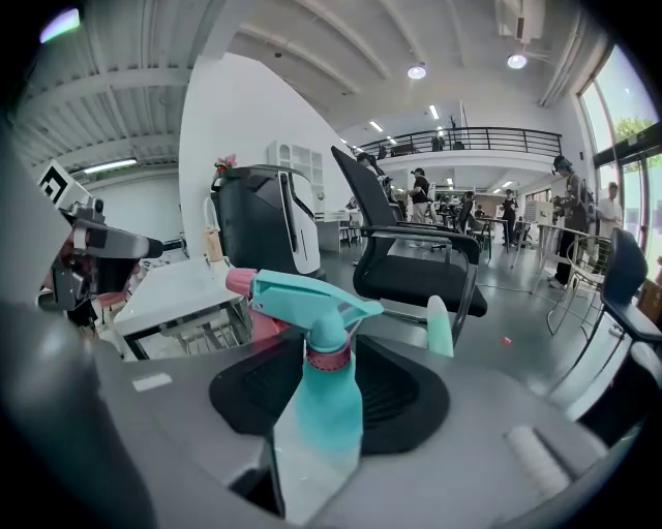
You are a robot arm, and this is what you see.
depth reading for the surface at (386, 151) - 483.1 cm
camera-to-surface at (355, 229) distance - 328.4 cm
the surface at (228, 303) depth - 47.2 cm
